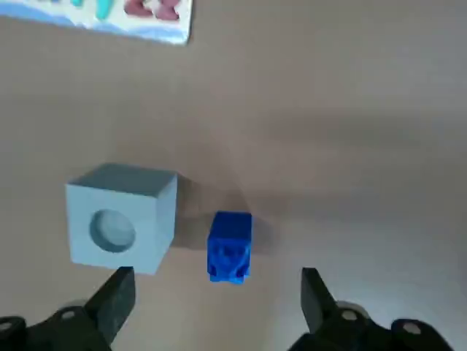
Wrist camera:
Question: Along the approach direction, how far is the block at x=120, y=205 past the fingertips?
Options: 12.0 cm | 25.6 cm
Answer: 12.0 cm

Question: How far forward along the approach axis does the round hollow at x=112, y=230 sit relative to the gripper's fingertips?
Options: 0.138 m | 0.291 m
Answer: 0.138 m

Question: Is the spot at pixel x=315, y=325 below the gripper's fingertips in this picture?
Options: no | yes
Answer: yes

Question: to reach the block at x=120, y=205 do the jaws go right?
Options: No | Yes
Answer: No

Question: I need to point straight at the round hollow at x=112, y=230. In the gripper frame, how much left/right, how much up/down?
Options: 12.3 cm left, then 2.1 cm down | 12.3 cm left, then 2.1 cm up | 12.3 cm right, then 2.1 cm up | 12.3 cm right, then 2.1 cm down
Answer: 12.3 cm left, then 2.1 cm down

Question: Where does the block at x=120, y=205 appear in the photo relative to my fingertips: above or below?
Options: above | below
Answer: above

